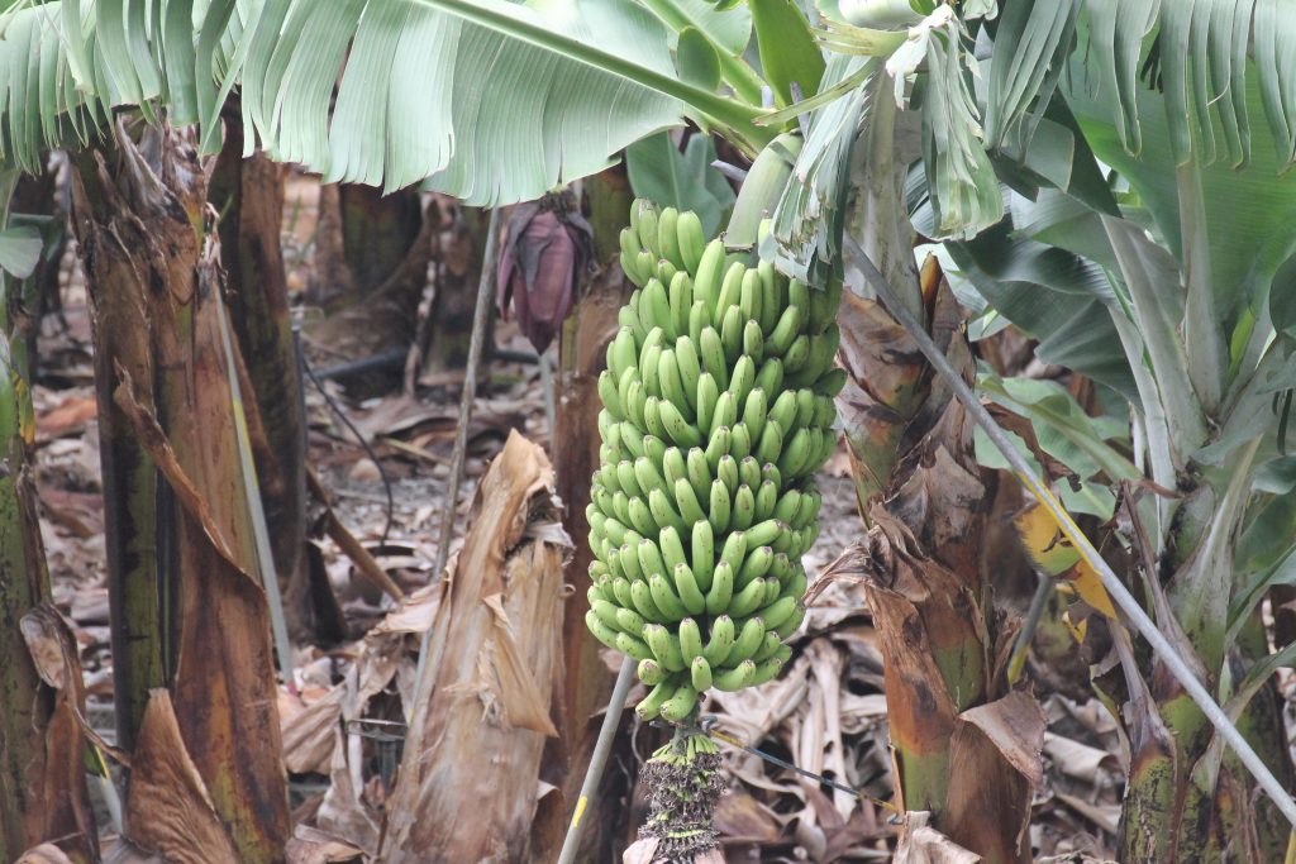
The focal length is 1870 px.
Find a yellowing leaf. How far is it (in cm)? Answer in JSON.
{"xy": [1061, 555], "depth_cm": 366.1}
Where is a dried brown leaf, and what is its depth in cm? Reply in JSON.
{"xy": [172, 471], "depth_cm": 394.9}
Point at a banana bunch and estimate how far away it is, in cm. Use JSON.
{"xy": [706, 462], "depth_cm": 300.3}
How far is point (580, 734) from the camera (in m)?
4.29
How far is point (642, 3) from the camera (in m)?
3.48
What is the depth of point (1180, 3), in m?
3.00
